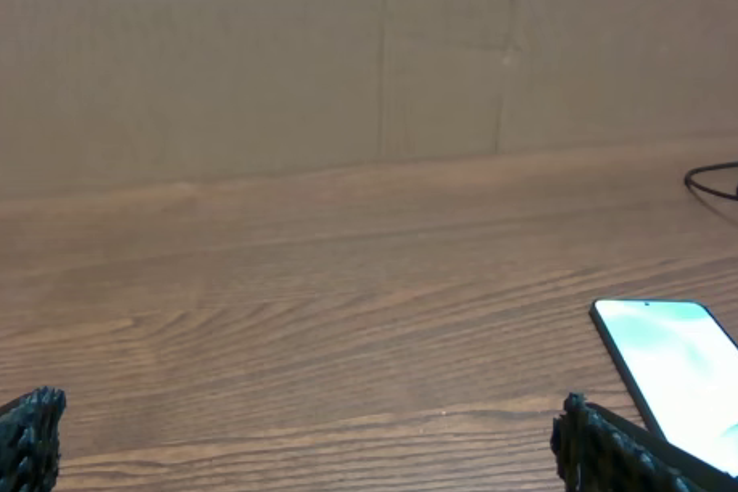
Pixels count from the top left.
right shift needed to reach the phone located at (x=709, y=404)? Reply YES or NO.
YES.
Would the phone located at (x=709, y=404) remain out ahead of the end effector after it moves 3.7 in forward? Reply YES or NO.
YES.
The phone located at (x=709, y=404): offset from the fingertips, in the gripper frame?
8.7 in to the right, then 5.5 in down, then 5.9 in forward.
